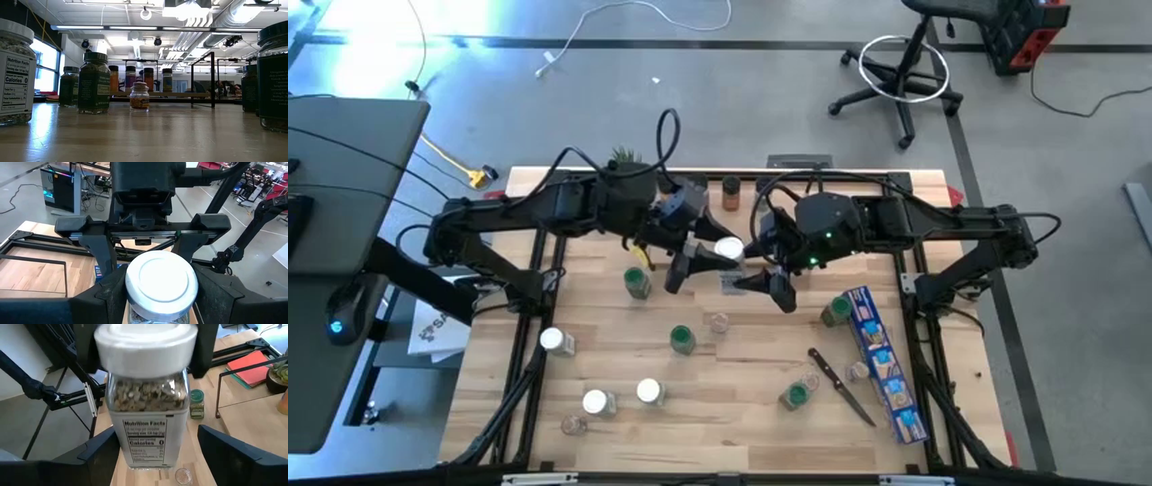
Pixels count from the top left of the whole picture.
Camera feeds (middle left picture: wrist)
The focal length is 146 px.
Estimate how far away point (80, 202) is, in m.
2.138
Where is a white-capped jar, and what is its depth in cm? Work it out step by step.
Pixel: (160, 281)
Edges: (126, 286), (198, 286)
Span in pixels = 198 - 126 = 72 px
Real span ≈ 4.2 cm
Depth = focal length · real span / span in pixels = 146 · 4.2 / 72 = 8.5 cm
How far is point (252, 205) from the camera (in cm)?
461.4
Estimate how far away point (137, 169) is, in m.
0.105
